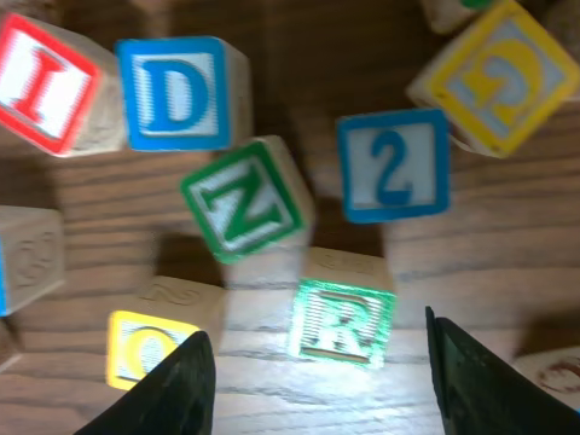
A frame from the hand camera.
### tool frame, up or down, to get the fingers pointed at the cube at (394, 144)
Up

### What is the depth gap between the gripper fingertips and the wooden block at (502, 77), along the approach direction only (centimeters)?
4 cm

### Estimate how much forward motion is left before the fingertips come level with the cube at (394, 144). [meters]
0.03 m

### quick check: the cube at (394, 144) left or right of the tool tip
Right

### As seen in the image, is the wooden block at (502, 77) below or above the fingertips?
Above

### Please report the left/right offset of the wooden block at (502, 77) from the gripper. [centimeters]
5 cm right

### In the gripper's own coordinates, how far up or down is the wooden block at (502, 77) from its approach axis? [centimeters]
6 cm up

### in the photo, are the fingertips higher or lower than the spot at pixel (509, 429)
Higher

